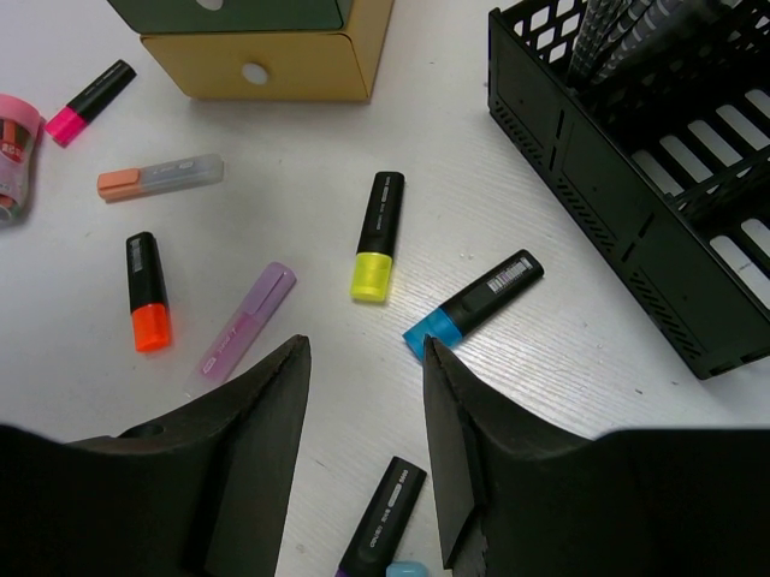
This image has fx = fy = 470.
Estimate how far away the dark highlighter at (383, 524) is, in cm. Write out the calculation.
Actual size ≈ 2.6 cm
Edge pixels: (363, 514), (402, 534)
Size in pixels = √((402 - 363)² + (534 - 514)²) = 44 px
Distance from the camera = focal length × actual size / size in pixels = 470 × 2.6 / 44 = 27.8 cm
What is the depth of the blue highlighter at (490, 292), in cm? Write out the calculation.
Actual size ≈ 10.5 cm
Edge pixels: (413, 351), (536, 259)
Size in pixels = √((536 - 413)² + (351 - 259)²) = 154 px
Distance from the camera = focal length × actual size / size in pixels = 470 × 10.5 / 154 = 32.0 cm
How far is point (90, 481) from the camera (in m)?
0.044
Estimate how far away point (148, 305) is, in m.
0.367
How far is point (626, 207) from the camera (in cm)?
26.6
